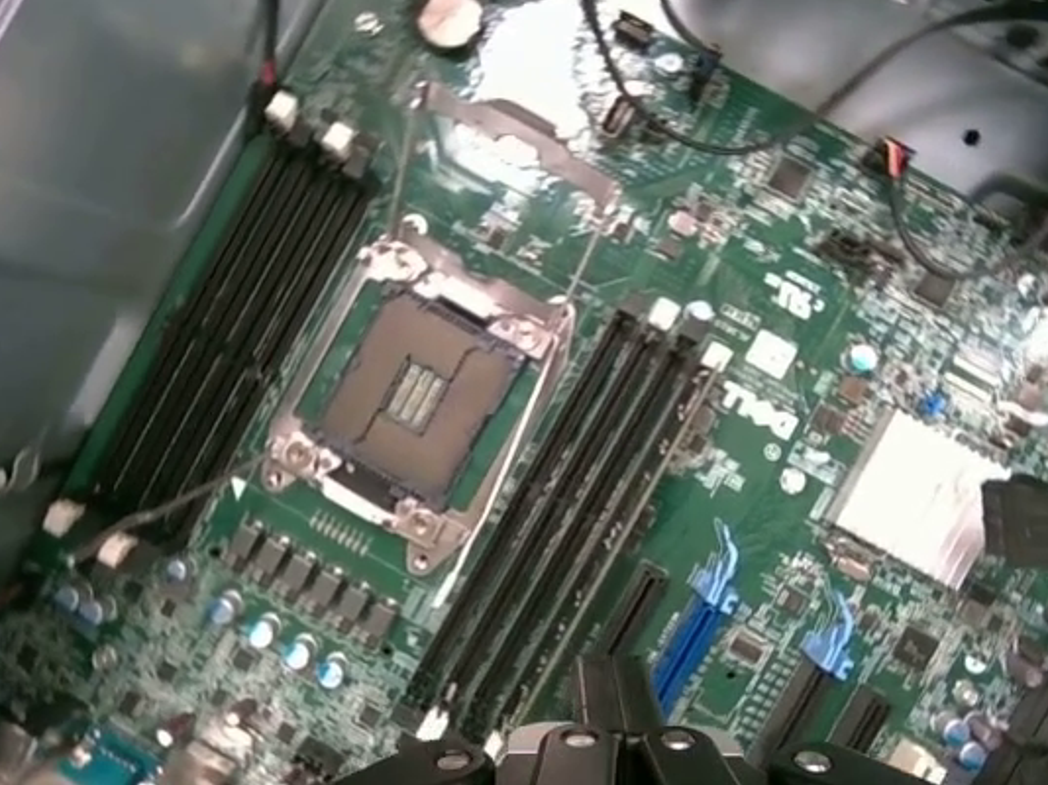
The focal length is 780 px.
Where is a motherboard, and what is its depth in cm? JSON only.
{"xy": [509, 385], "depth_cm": 25.3}
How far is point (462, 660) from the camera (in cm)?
25.0
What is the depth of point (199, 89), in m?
0.224
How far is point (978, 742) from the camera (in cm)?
24.5
